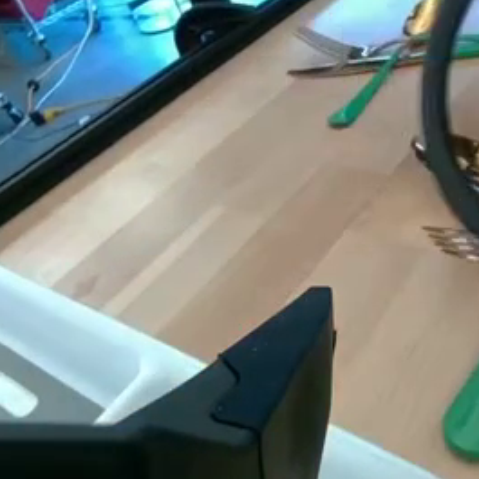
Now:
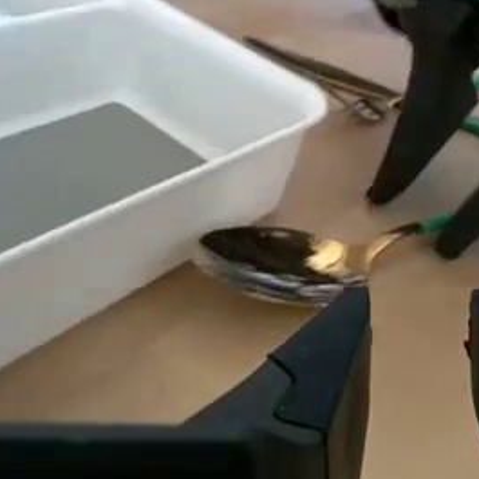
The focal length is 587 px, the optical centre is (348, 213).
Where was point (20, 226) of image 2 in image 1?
out of view
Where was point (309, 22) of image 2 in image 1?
[380, 185]
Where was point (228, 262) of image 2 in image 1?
out of view
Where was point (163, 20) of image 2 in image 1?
hidden
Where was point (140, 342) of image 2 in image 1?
out of view
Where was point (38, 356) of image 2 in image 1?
out of view
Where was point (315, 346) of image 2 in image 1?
on the gripper
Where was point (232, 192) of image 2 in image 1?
out of view
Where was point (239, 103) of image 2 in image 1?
out of view
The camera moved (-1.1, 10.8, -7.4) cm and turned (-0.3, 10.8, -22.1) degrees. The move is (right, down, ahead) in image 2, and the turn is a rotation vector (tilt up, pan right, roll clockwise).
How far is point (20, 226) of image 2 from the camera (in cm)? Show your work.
Same point in image 1: out of view, so can't triangulate
Depth ~ 19.7 cm
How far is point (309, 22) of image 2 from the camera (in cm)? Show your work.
Same point in image 1: (380, 185)
Lens distortion: small
Corrected for the turn = (380, 185) rotated by (0.3, -10.8, 22.1) degrees = (280, 175)
Parallax in y = 175 - 22 = 153 px
Pixels from centre = 175 - 213 = -38 px
Depth = (focal length * move down - pixels from centre * move ahead) / parallax = (587 * 10.8 - (-38) * (-7.4)) / 153 = (6339.6 - 281.2) / 153 = 6058.4 / 153 = 39.6 cm
